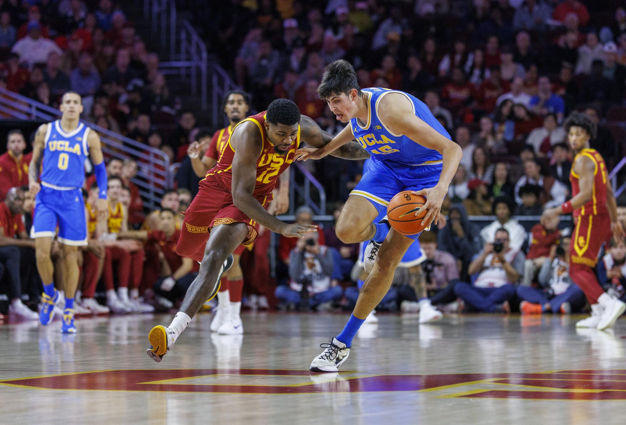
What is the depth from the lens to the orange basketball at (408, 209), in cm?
845.3
